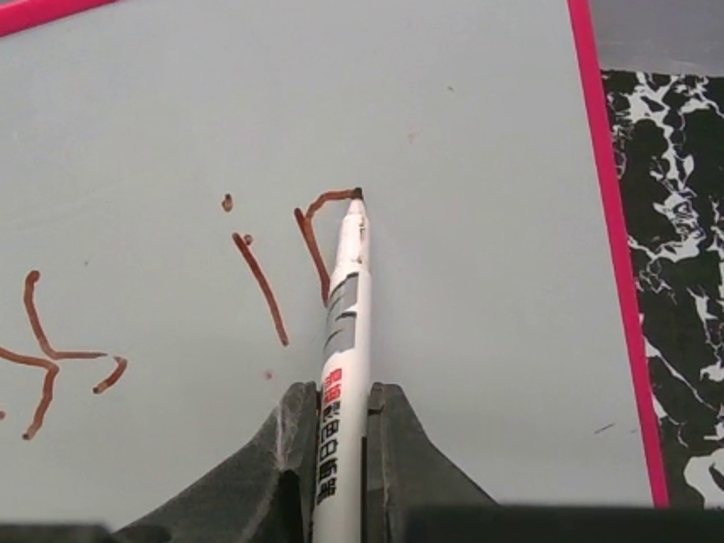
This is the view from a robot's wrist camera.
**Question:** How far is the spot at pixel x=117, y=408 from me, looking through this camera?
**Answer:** Depth: 18.9 centimeters.

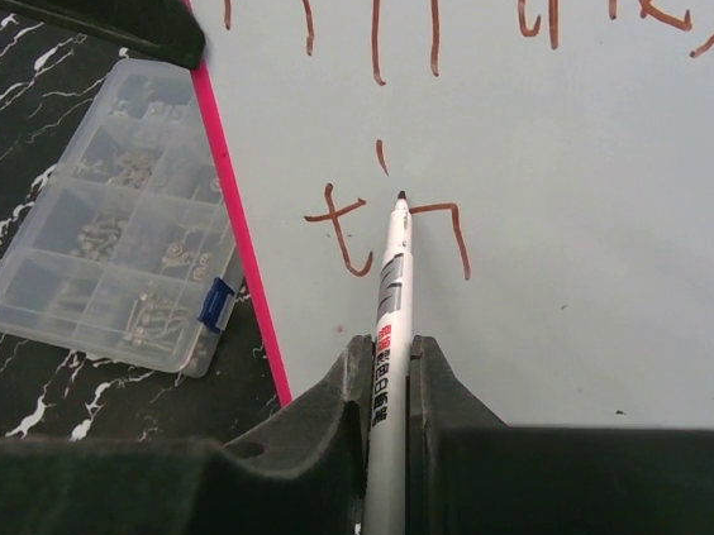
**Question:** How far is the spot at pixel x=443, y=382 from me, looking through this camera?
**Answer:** Depth: 10.3 centimeters.

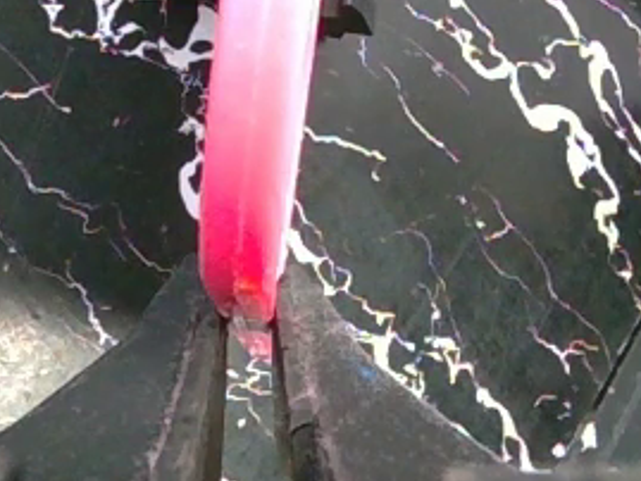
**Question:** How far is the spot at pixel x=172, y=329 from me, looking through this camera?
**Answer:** Depth: 11.4 centimeters.

